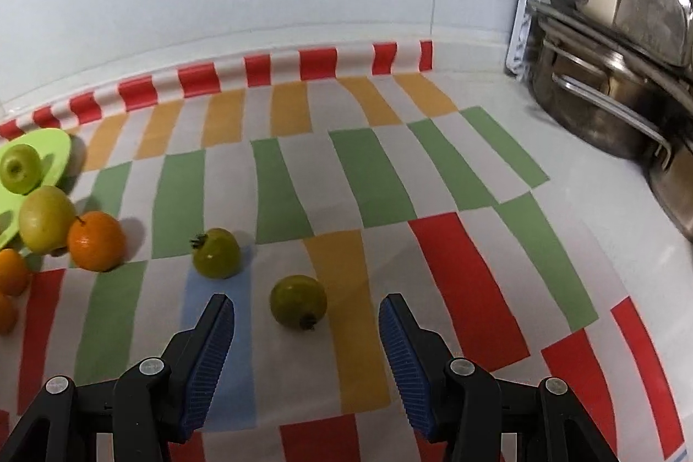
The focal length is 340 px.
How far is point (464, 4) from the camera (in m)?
0.34
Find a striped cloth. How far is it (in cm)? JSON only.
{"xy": [345, 168], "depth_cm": 25.8}
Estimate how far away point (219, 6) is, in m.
0.31
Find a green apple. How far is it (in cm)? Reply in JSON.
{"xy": [21, 163], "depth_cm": 23.0}
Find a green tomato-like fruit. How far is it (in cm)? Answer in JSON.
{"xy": [214, 250], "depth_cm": 17.8}
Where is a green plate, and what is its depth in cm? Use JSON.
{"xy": [52, 146], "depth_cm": 28.7}
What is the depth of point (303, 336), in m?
0.17
